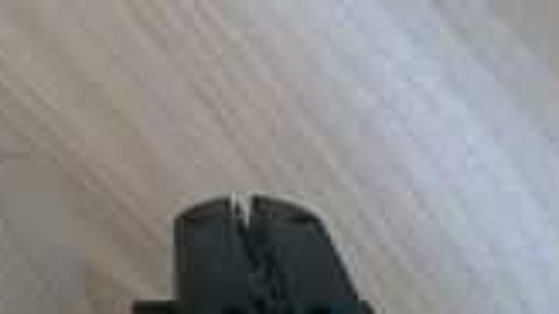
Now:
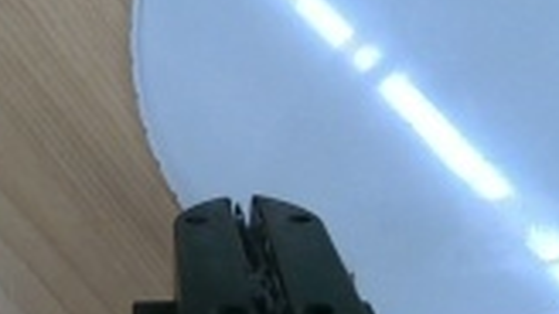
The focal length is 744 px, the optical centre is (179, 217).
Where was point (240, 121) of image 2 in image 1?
out of view
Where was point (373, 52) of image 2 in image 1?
out of view
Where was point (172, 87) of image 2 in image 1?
out of view
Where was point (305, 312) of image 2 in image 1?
on the gripper
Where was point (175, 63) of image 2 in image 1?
out of view
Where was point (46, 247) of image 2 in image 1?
out of view
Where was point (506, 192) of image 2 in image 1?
out of view
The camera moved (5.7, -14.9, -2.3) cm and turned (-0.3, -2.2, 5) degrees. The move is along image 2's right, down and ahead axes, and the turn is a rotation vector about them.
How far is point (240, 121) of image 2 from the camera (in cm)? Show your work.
In image 1: out of view, so can't triangulate
Depth by eye ≈ 20.6 cm
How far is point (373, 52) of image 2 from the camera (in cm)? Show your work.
In image 1: out of view, so can't triangulate
Depth by eye ≈ 20.1 cm
